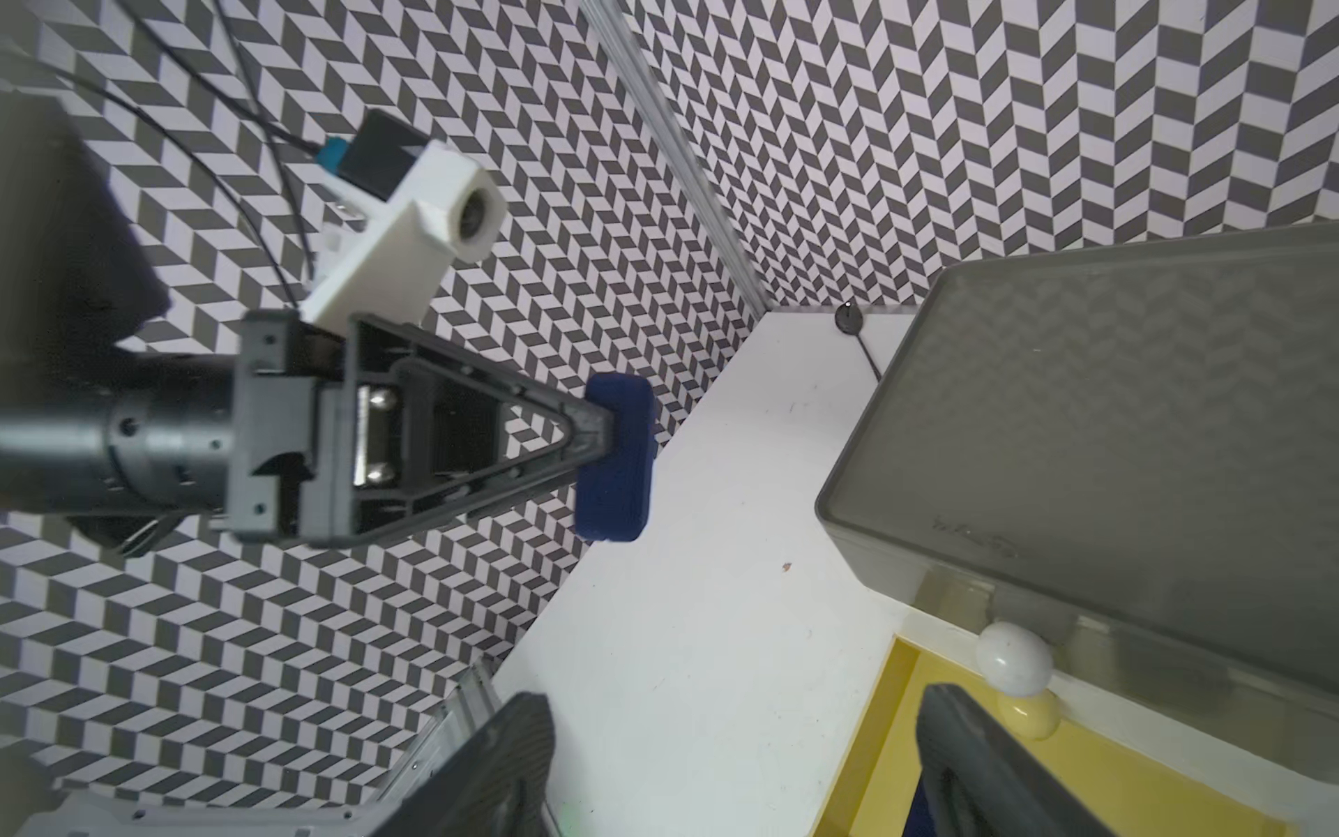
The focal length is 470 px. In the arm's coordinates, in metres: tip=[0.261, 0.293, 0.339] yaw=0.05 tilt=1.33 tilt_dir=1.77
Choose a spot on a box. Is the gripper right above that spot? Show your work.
Box: pixel (615, 465)
Going straight down, the gripper lands at: (875, 824)
Error right in the image ~ -0.043 m
Error up in the image ~ 0.088 m
Image right, in the arm's axes = (cos(yaw), sin(yaw)) = (cos(0.05), sin(0.05)) = (0.999, 0.050)
Image up, in the arm's axes = (-sin(yaw), cos(yaw)) = (-0.050, 0.999)
Move = error right * image right + error up * image up = -0.043 * (0.999, 0.050) + 0.088 * (-0.050, 0.999) = (-0.047, 0.086) m
Target = tip + move = (0.261, 0.293) + (-0.047, 0.086) = (0.214, 0.379) m
Distance to move = sqrt((-0.047)**2 + 0.086**2) = 0.098 m
Lined up (within 0.02 m)? 0.098 >= 0.02, so no
